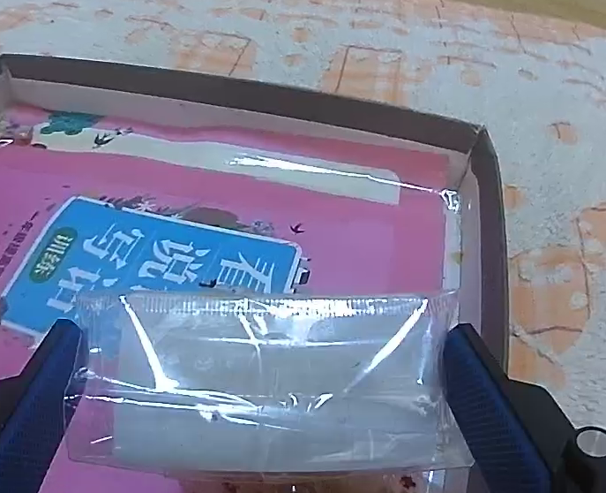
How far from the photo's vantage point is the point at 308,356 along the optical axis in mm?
111

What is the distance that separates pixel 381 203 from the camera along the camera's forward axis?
275mm

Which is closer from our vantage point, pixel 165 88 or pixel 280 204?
pixel 280 204

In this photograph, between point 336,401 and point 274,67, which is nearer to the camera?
point 336,401

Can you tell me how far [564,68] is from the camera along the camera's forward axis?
400 millimetres

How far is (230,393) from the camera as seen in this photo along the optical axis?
0.11 m

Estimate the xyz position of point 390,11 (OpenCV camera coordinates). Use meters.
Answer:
(0.079, -0.201, 0.436)

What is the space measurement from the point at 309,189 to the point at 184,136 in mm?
81

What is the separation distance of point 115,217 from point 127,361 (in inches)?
6.30

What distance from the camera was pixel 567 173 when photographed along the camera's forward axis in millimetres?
296

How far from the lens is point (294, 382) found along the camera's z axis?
108 mm

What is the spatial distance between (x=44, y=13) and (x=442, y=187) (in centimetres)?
38.3

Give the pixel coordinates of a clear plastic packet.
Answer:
[270, 388]

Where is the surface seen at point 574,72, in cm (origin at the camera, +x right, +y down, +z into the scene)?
(23.2, -14.0, 39.9)

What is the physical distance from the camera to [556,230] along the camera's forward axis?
263 millimetres

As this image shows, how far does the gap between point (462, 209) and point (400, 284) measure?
59 millimetres

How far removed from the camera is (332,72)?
0.36 m
